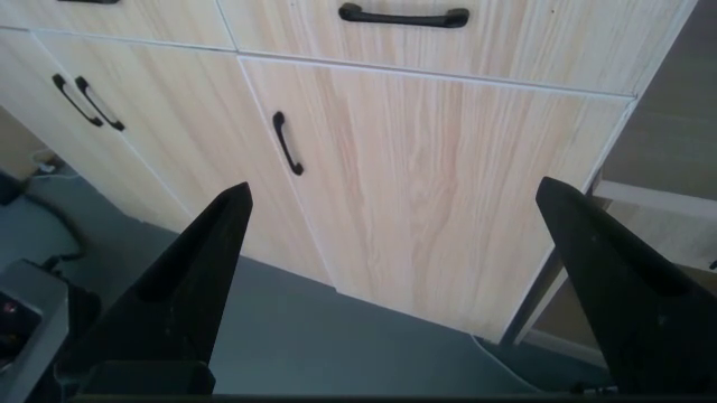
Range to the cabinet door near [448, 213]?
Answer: 55.7 centimetres
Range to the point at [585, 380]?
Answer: 91.1 centimetres
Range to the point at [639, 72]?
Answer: 31.1 centimetres
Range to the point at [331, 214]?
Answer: 68.4 centimetres
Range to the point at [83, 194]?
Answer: 143.2 centimetres
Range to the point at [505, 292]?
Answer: 68.9 centimetres
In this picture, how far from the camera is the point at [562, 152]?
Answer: 40.2 centimetres
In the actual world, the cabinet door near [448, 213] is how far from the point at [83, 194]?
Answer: 149.8 centimetres
